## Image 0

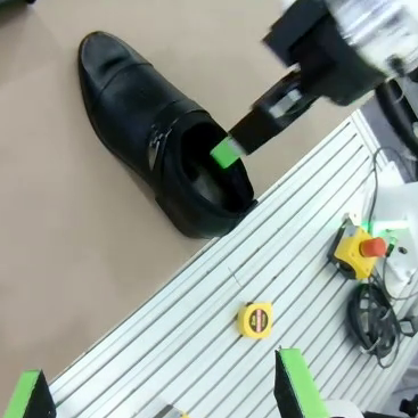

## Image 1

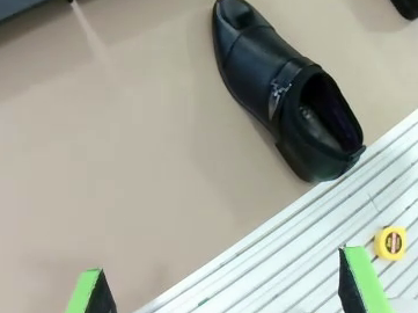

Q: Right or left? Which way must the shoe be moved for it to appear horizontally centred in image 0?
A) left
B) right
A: B)
